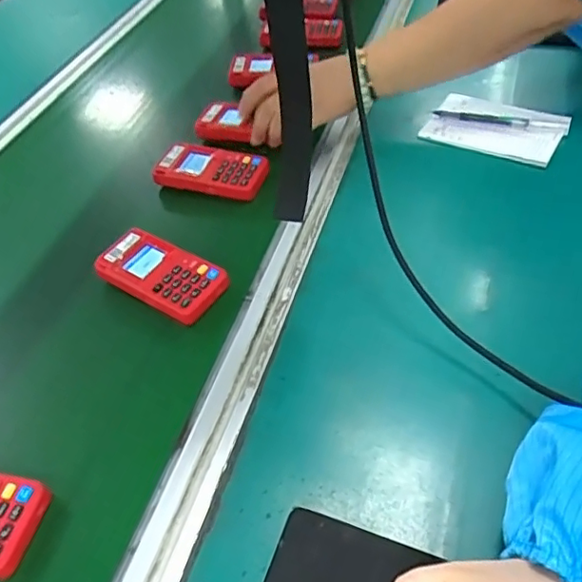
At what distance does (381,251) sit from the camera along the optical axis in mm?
537

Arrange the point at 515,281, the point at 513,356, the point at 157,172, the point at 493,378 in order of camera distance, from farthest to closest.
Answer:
the point at 513,356 → the point at 515,281 → the point at 157,172 → the point at 493,378

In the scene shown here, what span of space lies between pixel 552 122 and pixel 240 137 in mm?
353

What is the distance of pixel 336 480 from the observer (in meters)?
0.402

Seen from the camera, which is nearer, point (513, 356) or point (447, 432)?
point (447, 432)

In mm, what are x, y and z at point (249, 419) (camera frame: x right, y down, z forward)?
(-32, 99, 443)

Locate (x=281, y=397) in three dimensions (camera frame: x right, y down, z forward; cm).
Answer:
(-0.8, 8.3, 45.6)

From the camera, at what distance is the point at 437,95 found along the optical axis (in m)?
0.698

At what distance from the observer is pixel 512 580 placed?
0.279 meters

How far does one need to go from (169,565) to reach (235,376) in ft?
0.488

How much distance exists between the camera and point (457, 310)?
42.14 inches

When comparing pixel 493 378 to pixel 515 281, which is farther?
pixel 515 281

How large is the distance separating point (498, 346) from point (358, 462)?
81.4cm

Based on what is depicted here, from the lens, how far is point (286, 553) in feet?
1.166

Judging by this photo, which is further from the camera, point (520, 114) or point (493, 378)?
point (520, 114)

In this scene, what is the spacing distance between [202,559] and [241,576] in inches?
1.10

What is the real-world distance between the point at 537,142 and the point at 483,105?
0.085 m

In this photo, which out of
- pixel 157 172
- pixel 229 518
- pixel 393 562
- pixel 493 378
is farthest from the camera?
pixel 157 172

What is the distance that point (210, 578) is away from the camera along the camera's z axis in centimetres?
36.5

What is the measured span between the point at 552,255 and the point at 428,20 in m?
0.468

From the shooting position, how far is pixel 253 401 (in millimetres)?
454

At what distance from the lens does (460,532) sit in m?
0.368

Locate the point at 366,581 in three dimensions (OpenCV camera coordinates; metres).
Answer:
(0.045, 0.174, 0.347)
